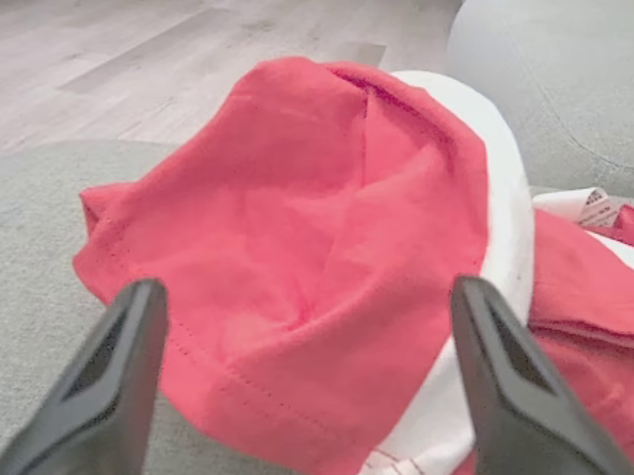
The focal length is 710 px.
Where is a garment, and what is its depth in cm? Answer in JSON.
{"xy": [307, 224], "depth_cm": 22.3}
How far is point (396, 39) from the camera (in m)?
2.442
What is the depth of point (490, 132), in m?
0.248
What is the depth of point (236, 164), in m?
0.231
